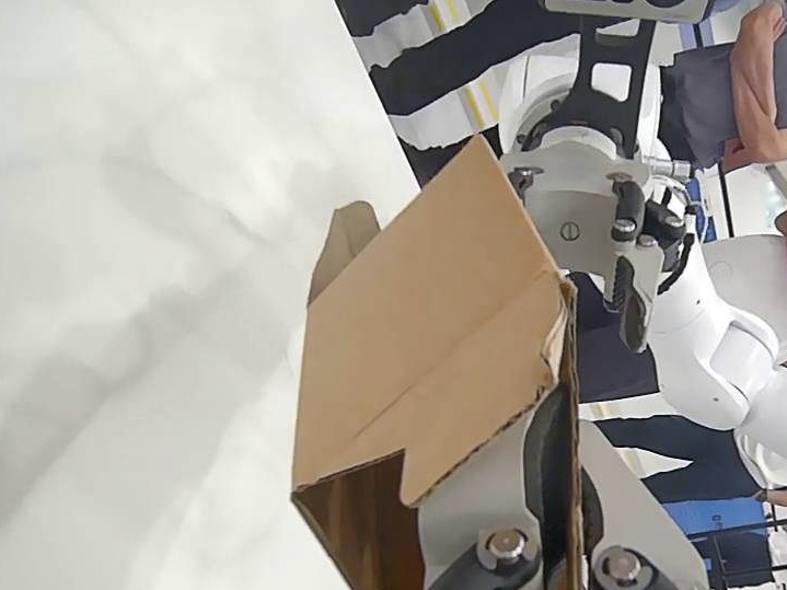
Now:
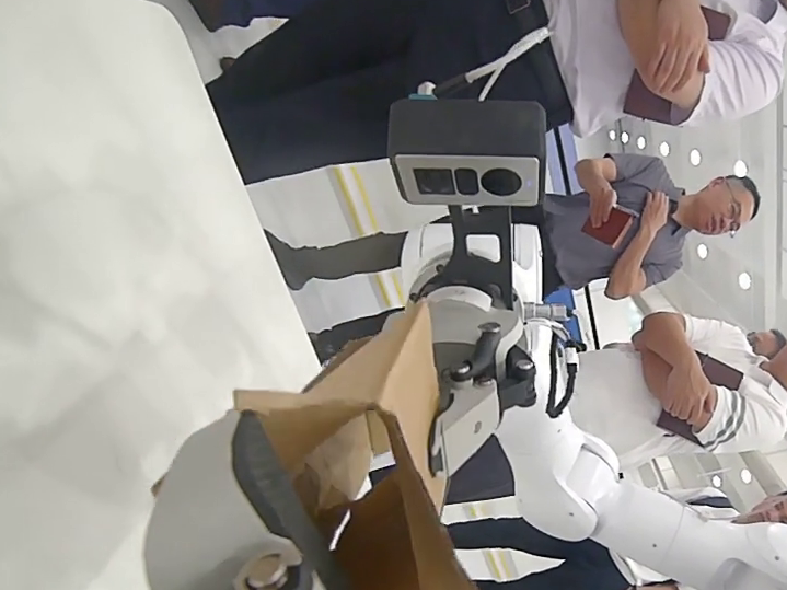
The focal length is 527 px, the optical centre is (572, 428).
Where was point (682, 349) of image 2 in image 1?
out of view
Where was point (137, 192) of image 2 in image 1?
[251, 74]
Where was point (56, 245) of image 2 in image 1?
[179, 132]
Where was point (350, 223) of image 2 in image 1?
[467, 115]
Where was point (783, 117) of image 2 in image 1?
out of view
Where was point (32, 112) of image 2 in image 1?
out of view
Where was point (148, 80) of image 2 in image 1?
out of view
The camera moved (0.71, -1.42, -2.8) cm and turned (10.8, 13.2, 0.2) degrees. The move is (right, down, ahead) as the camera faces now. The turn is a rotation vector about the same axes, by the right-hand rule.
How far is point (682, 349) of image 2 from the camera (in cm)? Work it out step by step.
Match in image 1: out of view, so can't triangulate
Depth by eye ≈ 119.6 cm
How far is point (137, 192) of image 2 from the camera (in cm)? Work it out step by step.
Match in image 1: (251, 74)
Lens distortion: too large to triangulate
Depth by eye ≈ 38.6 cm
